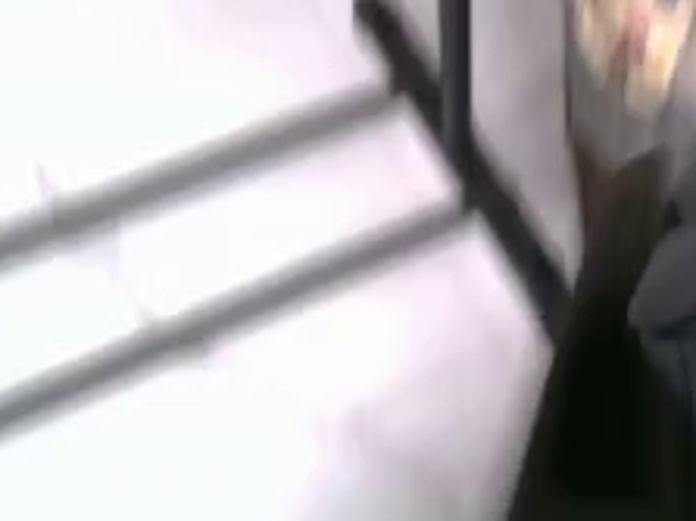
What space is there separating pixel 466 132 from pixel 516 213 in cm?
8.3

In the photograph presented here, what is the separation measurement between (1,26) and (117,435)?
17.17 inches

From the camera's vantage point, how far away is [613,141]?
2.220 ft

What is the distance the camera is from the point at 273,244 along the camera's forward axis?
2.960 feet

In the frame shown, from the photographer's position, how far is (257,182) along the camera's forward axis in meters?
0.930

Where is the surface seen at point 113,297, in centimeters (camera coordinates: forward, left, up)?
(89.3, 18.1, -3.0)

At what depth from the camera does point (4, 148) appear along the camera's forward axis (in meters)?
0.977

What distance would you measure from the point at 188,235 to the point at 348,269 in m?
0.139

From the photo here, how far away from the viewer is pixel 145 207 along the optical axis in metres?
0.931

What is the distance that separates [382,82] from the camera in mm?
976

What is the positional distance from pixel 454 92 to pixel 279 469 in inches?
12.80

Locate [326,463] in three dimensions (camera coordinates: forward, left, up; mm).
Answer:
(809, 11, -155)

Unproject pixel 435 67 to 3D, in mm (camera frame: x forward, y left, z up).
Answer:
(955, -85, 182)

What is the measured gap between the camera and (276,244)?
90.2 cm

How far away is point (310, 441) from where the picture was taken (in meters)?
0.818

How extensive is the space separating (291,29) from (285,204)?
0.202 meters

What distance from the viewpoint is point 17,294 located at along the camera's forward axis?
90.2 cm

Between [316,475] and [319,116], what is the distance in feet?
1.094
